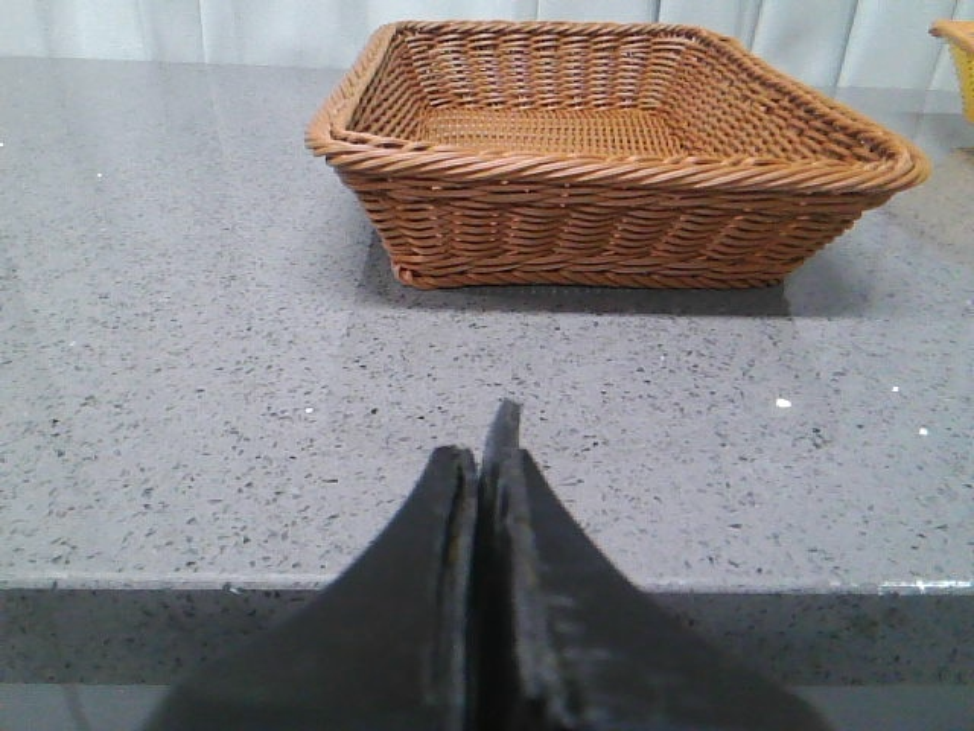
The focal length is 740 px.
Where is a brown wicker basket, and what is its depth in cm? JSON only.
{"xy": [512, 153], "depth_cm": 26.8}
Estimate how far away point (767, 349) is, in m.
0.288
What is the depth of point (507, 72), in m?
0.553
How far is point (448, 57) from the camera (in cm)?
54.7
